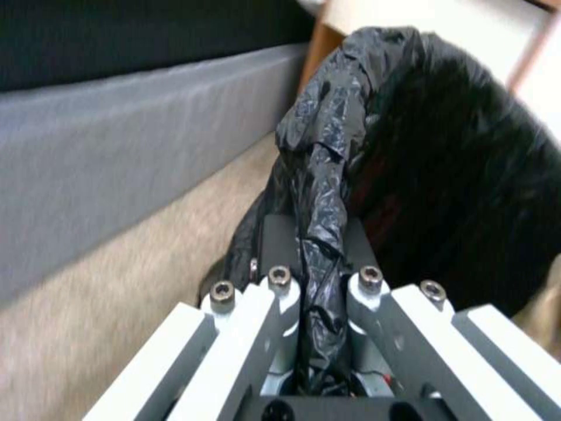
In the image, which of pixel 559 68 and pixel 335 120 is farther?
pixel 559 68

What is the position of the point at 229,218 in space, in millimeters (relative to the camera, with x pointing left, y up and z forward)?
(103, -14, 581)

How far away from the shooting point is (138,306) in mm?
407

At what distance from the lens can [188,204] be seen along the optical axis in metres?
0.57

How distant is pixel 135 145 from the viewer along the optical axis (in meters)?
0.42

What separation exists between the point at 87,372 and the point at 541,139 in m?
0.46

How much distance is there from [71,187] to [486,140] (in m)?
0.43

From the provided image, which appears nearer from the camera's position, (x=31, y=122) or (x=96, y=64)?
(x=31, y=122)

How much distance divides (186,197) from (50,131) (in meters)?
0.27

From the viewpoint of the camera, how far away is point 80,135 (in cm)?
34.1

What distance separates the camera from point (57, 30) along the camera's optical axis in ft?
1.01

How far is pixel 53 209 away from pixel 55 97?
0.10 m

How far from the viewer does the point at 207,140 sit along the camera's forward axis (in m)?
0.57

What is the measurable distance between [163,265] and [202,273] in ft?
0.21

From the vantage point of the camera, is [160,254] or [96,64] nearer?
[96,64]

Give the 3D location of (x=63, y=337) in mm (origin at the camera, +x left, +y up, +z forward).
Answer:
(270, -120, 352)

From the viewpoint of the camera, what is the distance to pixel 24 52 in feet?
0.96

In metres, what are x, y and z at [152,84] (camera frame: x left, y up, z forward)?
(0.191, 0.141, 0.425)

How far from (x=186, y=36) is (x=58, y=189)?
0.26 meters

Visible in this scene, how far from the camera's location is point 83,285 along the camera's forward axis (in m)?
0.40

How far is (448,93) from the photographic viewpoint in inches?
6.41

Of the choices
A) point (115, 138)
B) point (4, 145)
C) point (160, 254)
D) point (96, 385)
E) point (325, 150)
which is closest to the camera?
point (325, 150)

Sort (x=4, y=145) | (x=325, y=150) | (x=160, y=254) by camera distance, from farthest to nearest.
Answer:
(x=160, y=254), (x=4, y=145), (x=325, y=150)
